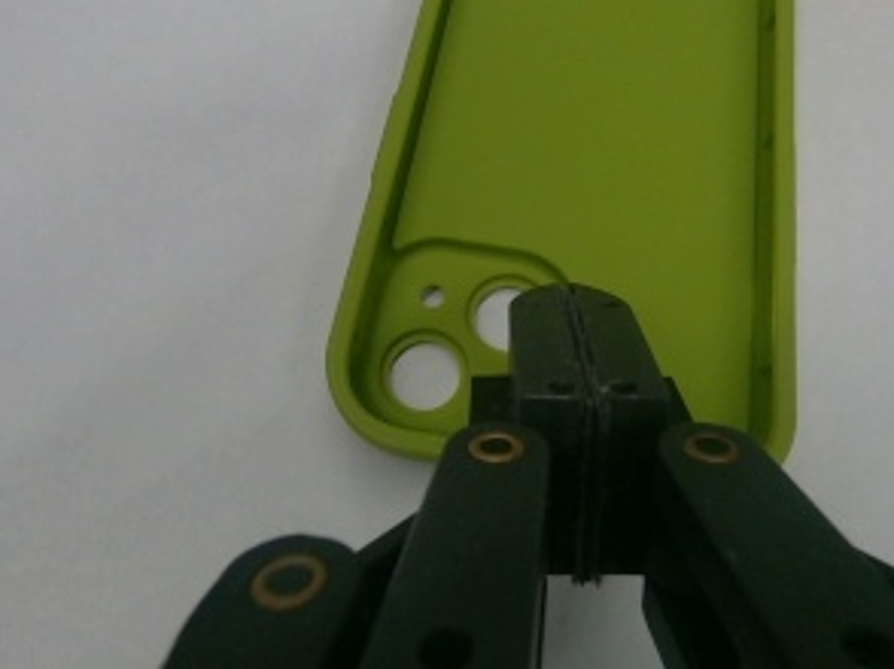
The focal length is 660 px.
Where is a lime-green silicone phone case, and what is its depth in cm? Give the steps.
Location: (582, 165)
Edge pixels: (369, 199), (792, 199)
Apparent size = 792 - 369 = 423 px
Real size ≈ 7.9 cm
Depth = focal length × real size / apparent size = 660 × 7.9 / 423 = 12.3 cm
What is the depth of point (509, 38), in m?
0.14
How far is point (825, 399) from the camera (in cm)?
11.9
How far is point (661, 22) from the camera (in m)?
0.14
